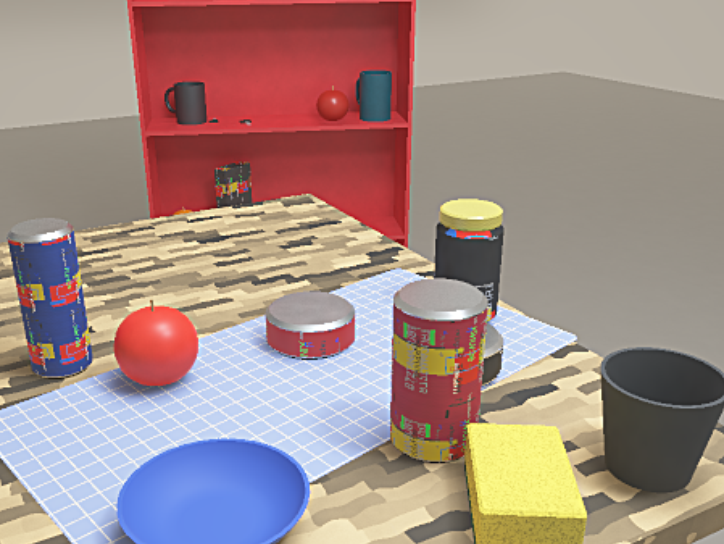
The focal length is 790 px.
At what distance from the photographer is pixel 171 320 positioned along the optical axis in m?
0.65

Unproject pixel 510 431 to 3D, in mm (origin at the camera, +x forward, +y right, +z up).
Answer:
(550, 103, -111)

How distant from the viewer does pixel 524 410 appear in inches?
25.37

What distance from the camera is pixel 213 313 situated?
81.1cm

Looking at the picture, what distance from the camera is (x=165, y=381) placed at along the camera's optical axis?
655 mm

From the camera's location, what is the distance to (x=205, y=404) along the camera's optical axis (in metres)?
0.65

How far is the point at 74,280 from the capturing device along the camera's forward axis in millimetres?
664

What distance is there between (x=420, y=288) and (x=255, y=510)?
19.1 cm

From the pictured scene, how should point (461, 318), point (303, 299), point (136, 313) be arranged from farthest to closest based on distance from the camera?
1. point (303, 299)
2. point (136, 313)
3. point (461, 318)

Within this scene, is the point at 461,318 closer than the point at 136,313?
Yes

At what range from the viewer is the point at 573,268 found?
101.83 inches

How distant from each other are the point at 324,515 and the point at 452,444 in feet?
0.35

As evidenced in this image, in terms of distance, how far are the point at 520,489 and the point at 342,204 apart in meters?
1.66

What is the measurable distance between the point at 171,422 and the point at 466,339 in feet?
0.82

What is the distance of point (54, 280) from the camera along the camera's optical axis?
2.123 feet

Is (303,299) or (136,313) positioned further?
(303,299)

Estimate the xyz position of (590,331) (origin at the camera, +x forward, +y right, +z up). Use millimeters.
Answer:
(2163, 618, -162)
